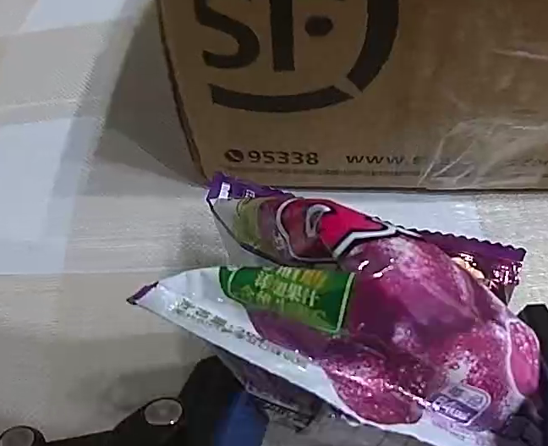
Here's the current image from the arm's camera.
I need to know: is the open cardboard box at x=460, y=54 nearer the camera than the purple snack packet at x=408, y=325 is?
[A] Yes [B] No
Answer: [B]
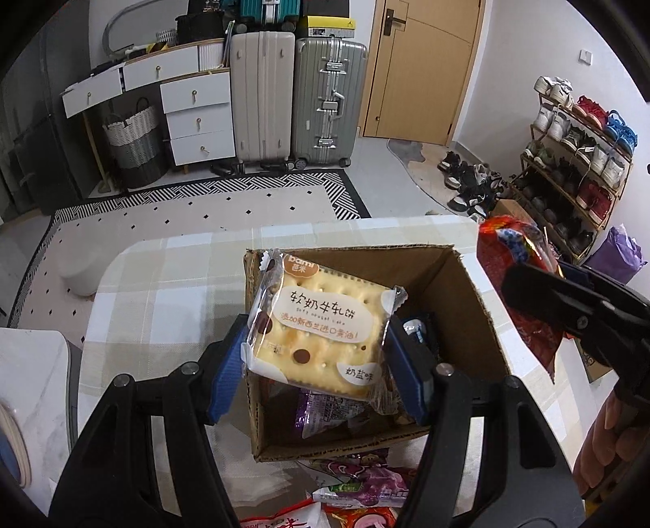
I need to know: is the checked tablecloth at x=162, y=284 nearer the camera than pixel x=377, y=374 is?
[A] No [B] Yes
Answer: [A]
